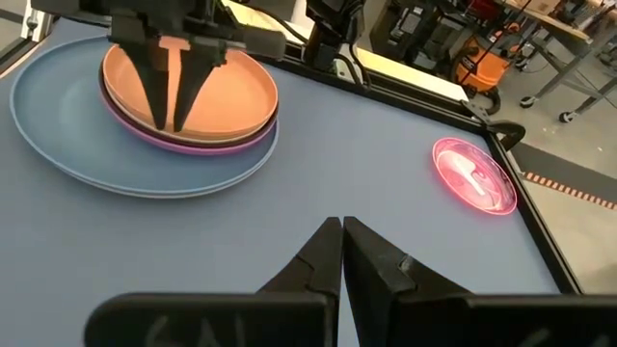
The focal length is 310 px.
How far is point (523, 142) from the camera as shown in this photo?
2593mm

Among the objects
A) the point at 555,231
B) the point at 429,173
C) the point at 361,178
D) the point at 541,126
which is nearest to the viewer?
the point at 361,178

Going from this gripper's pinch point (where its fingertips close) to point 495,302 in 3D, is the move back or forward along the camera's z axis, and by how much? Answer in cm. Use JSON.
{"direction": "back", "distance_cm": 7.5}

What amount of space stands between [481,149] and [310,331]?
627 millimetres

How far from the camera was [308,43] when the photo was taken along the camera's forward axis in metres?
0.510

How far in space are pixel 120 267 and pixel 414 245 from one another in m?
0.305

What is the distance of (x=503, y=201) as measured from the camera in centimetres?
48.6

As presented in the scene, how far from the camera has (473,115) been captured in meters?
0.619

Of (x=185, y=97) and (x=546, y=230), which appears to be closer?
(x=185, y=97)

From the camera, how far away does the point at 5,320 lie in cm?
20.3

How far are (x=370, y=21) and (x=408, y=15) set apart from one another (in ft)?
1.584

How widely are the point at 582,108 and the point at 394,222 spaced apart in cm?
397.7

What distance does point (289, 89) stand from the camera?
0.482m

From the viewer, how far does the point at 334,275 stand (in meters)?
0.065

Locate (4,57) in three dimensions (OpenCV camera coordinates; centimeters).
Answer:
(-33.9, -13.0, 34.2)

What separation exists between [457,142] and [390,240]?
0.899 feet

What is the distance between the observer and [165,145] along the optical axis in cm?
30.0

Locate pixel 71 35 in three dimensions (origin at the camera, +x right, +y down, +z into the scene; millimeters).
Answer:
(-299, -174, 384)

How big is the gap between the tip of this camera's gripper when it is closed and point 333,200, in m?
0.262

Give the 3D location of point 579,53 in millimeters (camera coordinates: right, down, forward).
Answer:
(2370, -1070, 2711)

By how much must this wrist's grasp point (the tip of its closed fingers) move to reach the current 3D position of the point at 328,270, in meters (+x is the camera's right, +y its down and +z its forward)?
(-0.007, 0.002, -0.043)

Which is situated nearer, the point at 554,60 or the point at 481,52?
the point at 481,52

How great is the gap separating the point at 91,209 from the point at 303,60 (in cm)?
38.3

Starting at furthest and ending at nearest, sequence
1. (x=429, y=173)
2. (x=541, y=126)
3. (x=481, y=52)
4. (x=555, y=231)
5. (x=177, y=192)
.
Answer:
(x=541, y=126) → (x=481, y=52) → (x=555, y=231) → (x=429, y=173) → (x=177, y=192)

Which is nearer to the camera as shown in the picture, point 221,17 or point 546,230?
point 221,17

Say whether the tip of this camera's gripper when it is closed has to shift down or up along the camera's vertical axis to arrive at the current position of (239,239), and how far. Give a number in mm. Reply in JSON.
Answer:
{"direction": "down", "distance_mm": 43}

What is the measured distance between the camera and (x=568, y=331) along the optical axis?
1.38 inches
